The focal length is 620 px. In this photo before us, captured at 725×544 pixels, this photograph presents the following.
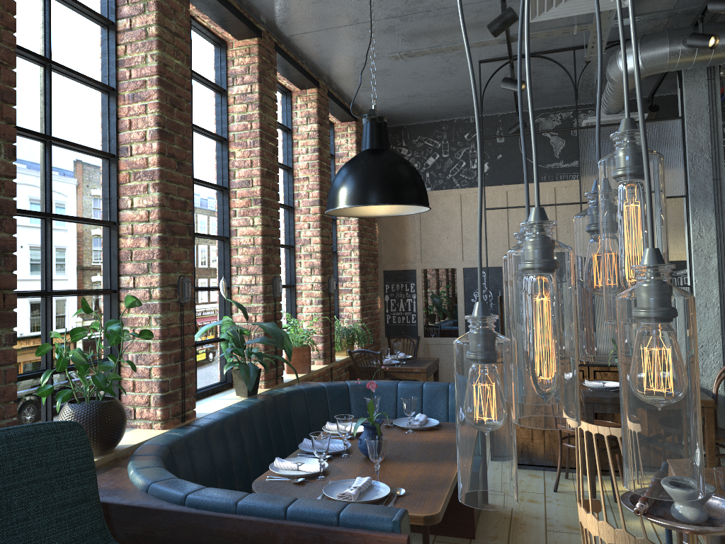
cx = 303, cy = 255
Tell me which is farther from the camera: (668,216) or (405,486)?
(668,216)

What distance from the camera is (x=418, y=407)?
414 centimetres

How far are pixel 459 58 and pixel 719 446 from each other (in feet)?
11.2

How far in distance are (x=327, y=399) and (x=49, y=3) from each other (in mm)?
2842

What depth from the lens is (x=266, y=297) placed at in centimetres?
422

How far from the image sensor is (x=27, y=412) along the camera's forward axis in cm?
261

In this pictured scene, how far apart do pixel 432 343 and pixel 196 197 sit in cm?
391

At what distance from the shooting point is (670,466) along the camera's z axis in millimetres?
655

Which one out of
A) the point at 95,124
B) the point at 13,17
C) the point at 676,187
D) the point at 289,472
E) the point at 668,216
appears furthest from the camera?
the point at 668,216

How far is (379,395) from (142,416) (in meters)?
1.77

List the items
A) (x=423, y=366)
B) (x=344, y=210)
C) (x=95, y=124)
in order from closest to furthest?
1. (x=95, y=124)
2. (x=344, y=210)
3. (x=423, y=366)

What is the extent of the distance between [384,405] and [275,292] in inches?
42.1

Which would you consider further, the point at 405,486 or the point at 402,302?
the point at 402,302

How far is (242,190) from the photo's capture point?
4269 millimetres

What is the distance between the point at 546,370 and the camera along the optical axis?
0.74 m

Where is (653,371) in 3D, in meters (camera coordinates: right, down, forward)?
(0.37, 0.12, 0.66)

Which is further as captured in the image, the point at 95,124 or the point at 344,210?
the point at 344,210

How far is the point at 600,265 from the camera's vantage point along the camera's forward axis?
2.93 ft

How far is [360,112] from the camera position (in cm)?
664

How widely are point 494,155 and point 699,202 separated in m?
2.51

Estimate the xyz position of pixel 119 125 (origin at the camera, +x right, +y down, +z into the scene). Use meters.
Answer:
(-0.94, -0.67, 3.17)

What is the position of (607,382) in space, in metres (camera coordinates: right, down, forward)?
(2.20, 0.92, 4.51)

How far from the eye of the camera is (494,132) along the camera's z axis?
683cm
